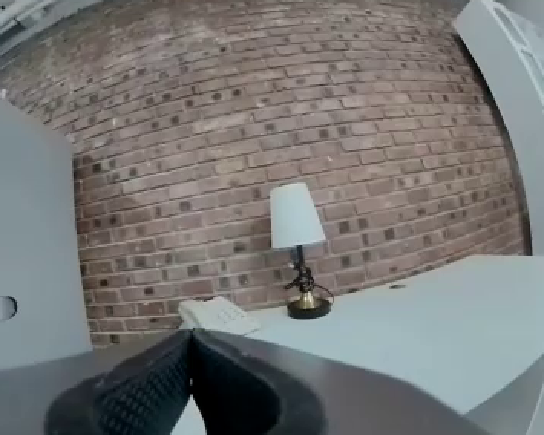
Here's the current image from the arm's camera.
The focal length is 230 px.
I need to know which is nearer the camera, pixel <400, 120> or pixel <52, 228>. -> pixel <52, 228>
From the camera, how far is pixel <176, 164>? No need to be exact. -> 79 centimetres
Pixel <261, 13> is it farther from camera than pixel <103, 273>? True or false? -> true
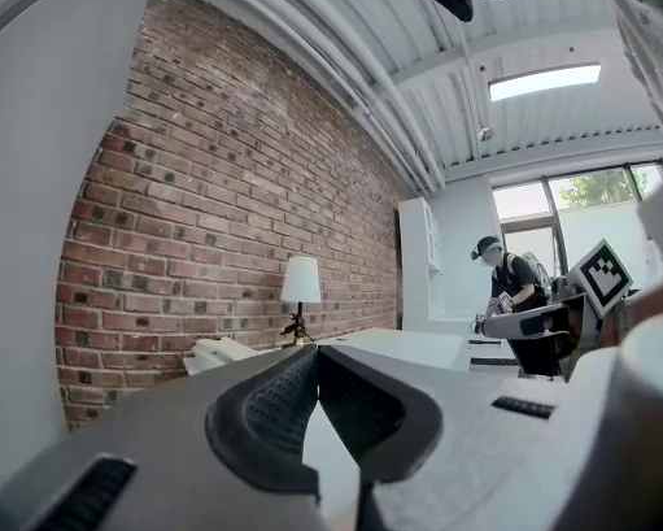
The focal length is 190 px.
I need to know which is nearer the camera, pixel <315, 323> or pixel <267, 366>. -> pixel <267, 366>
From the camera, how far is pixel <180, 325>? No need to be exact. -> 51 centimetres
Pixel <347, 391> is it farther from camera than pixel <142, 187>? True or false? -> false
